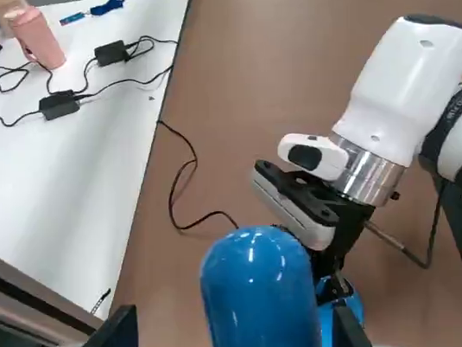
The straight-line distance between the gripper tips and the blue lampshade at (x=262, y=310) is 0.7 inches.
